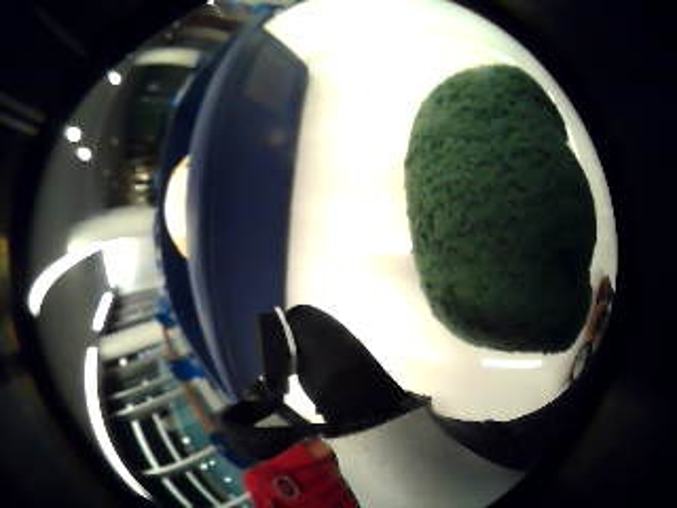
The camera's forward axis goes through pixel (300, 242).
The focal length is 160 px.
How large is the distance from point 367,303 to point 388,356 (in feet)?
0.22

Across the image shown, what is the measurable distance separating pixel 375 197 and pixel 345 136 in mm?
68

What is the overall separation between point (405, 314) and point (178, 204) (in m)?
0.23

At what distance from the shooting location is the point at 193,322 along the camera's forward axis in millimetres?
239

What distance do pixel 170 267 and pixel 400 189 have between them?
1.143ft

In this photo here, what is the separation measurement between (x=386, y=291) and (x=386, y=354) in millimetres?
76

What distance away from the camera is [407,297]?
0.13m

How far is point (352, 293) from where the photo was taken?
0.514 feet

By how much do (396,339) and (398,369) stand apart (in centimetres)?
4.3

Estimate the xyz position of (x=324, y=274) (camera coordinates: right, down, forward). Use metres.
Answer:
(0.025, 0.033, 0.172)

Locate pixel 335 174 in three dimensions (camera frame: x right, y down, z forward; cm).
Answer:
(3.4, -6.7, 15.1)

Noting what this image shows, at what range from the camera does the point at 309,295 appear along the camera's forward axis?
0.19 metres

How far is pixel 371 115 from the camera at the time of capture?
12.1cm

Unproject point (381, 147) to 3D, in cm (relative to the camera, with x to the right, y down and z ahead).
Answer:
(7.1, -8.5, 12.2)

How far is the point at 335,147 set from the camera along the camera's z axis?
5.78 inches

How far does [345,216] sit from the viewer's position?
0.15m

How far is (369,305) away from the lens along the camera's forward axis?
148 mm

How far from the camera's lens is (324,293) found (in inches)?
6.88
